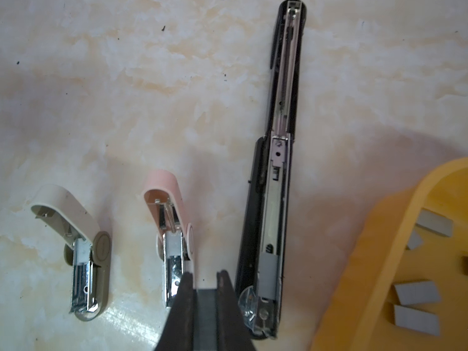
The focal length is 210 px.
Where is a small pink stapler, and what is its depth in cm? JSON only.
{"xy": [161, 195], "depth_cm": 13.9}
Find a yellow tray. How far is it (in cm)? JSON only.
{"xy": [366, 300], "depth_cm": 11.0}
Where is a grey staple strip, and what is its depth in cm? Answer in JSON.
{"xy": [412, 318], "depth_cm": 14.7}
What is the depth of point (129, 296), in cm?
18.1
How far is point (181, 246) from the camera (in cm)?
16.6
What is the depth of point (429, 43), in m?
0.21
